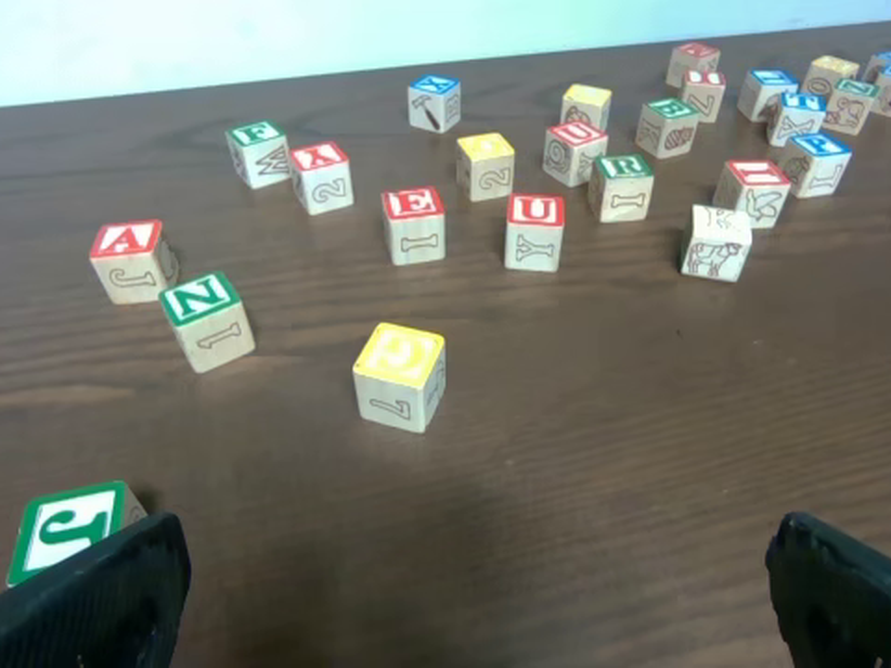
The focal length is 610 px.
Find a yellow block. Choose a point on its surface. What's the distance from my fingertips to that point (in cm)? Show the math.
Where the fingertips would meet: pixel (468, 547), depth ≈ 9.5 cm
Yellow block: pixel (400, 377), depth ≈ 23.6 cm
Ahead = object depth − fingertip depth = 23.6 − 9.5 = 14.1 cm
Right of the fingertips ≈ -2.8 cm
Down from the fingertips ≈ -1.7 cm
Straight-line distance = √(ahead² + right² + down²) = √(14.1² + (-2.8)² + (-1.7)²) = 14.5 cm
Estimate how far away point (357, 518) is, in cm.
22.5
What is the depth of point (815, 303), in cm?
32.0
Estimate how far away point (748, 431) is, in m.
0.258
